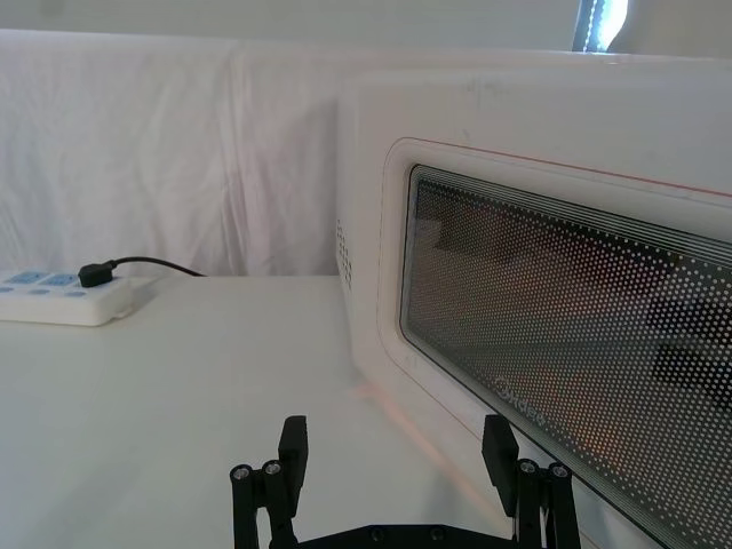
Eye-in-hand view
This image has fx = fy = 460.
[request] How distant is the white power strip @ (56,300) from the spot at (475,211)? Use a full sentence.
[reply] The segment joining the spot at (475,211) and the white power strip @ (56,300) has a length of 45.5 cm.
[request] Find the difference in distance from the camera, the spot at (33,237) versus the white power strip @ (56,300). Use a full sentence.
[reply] Measured from the camera, the spot at (33,237) sits behind the white power strip @ (56,300) by 17.0 cm.
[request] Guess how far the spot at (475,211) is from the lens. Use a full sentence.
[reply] In camera coordinates, the spot at (475,211) has a depth of 23.7 cm.
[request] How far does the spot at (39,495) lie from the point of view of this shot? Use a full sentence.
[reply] Relative to the camera, the spot at (39,495) sits at a depth of 27.3 cm.
